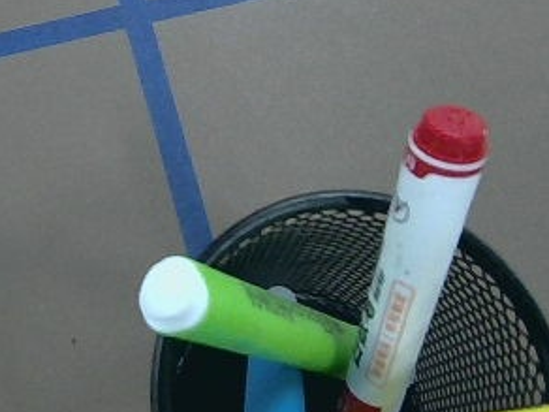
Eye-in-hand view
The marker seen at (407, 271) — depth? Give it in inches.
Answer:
Looks like 7.8 inches.
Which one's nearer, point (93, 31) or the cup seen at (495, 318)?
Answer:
It's the cup seen at (495, 318).
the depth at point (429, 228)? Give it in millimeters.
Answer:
Close to 188 millimeters.
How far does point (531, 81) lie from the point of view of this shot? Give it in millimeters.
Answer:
Looks like 332 millimeters.
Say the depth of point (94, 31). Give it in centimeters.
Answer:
31.4 centimeters from the camera.
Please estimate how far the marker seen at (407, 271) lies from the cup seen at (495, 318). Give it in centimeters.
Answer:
It comes to 3.3 centimeters.
